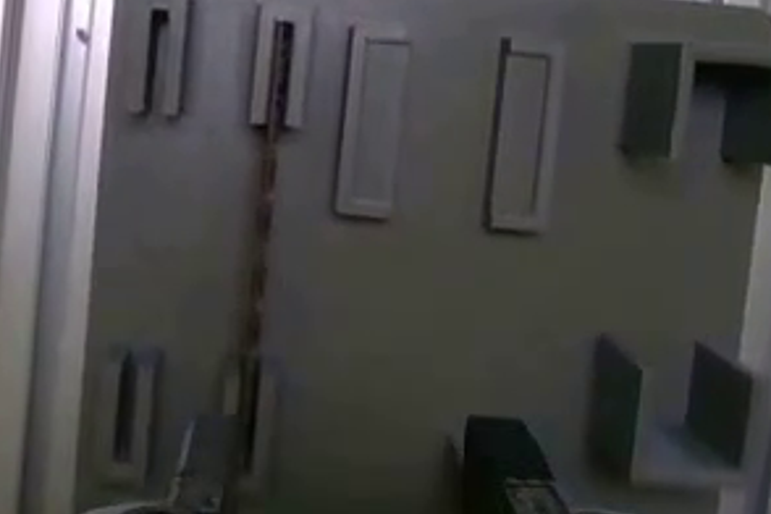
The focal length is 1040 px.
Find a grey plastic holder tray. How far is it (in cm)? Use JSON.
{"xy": [517, 174], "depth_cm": 31.6}
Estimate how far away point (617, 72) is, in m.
0.32
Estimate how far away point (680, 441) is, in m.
0.32
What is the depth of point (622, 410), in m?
0.30
